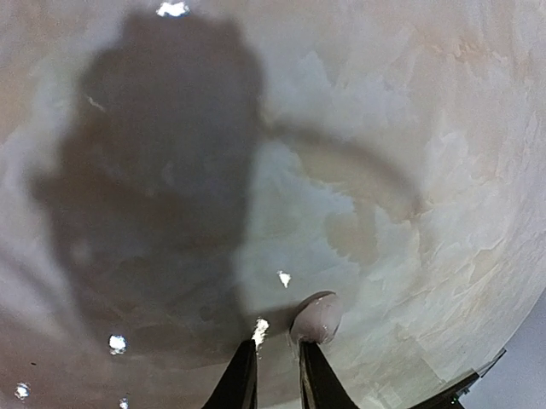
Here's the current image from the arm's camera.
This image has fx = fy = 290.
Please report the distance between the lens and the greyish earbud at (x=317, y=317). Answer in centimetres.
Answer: The depth is 9.2cm.
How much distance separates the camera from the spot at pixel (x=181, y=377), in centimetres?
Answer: The spot at pixel (x=181, y=377) sits about 9.0cm away.
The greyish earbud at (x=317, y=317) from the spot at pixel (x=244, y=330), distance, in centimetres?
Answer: About 2.5cm, straight-line.
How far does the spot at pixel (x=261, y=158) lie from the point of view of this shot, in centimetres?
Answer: It's about 6.5cm away.
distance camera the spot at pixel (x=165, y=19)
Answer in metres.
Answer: Roughly 0.045m.
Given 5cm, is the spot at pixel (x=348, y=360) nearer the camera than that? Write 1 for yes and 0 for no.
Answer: 0
